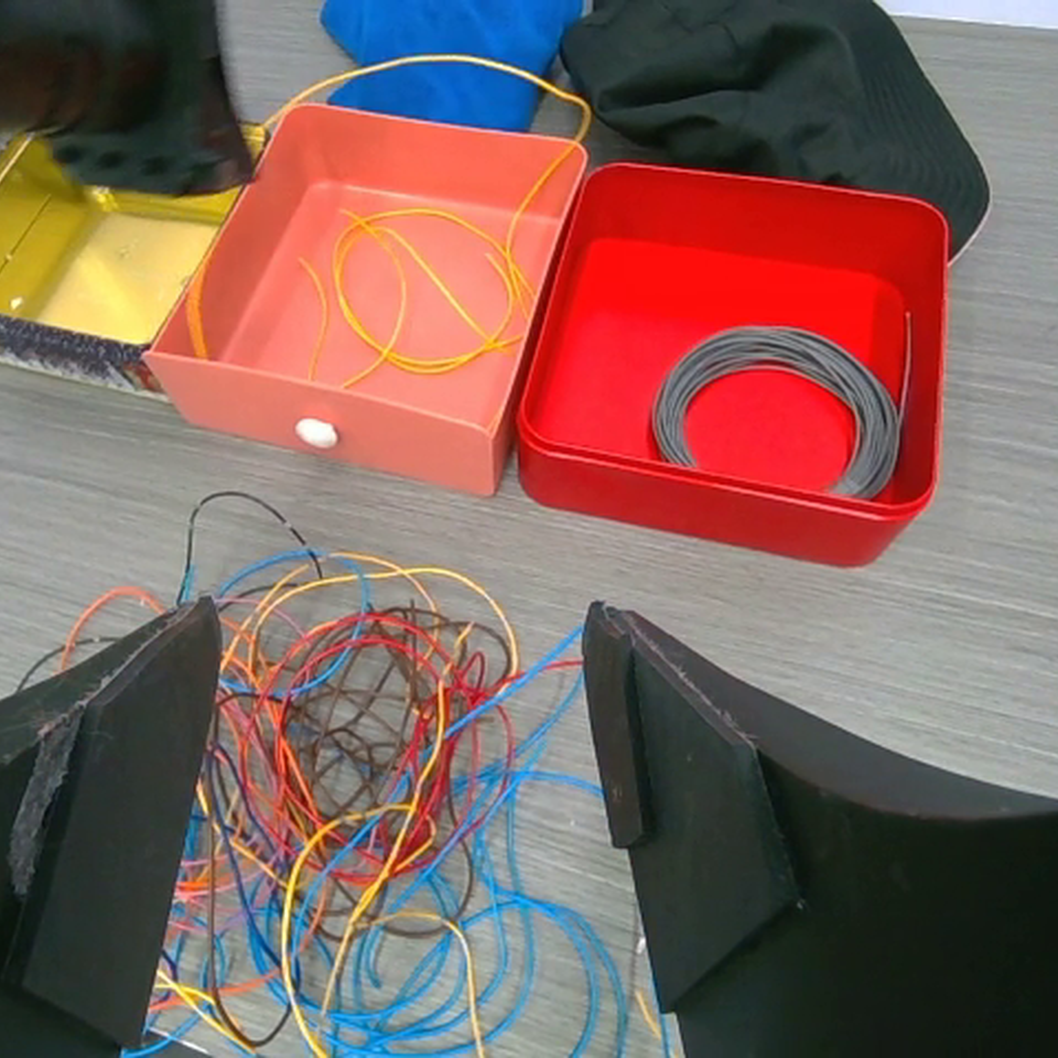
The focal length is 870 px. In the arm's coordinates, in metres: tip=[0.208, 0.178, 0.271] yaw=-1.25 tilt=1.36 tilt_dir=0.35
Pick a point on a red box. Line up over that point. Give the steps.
Red box: at (682, 254)
Where the gripper would land: (494, 842)
Error right in the picture ≈ 0.121 m
Error up in the picture ≈ 0.321 m
Picture right, in the arm's axes = (cos(yaw), sin(yaw)) = (cos(-1.25), sin(-1.25)) = (0.315, -0.949)
Picture up, in the arm's axes = (-sin(yaw), cos(yaw)) = (0.949, 0.315)
Move = error right × picture right + error up × picture up = 0.121 × (0.315, -0.949) + 0.321 × (0.949, 0.315) = (0.343, -0.014) m
New position = tip + move = (0.208, 0.178) + (0.343, -0.014) = (0.551, 0.164) m
Length of the move = √(0.343² + (-0.014)²) = 0.343 m
Already lined up (within 0.02 m)? 0.343 ≥ 0.02, so no
